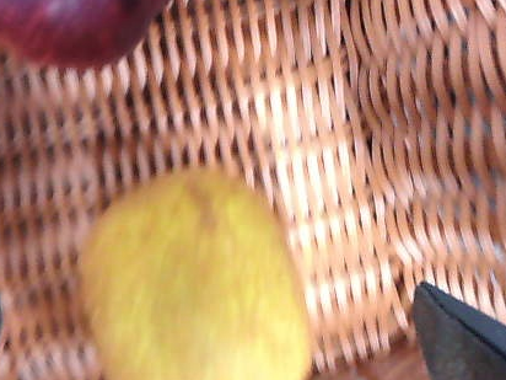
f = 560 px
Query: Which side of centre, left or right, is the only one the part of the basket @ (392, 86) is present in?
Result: right
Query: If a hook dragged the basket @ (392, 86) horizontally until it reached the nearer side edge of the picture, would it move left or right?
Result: right
